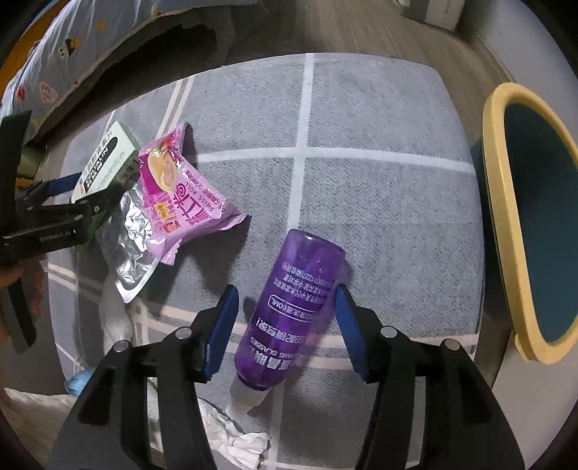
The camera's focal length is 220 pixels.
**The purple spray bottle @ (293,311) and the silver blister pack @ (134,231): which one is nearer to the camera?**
The purple spray bottle

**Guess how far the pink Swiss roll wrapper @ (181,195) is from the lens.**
Around 130 millimeters

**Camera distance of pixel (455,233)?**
Around 111 millimeters

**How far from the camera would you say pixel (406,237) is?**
Around 118 millimeters

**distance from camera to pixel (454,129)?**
Around 116 millimeters

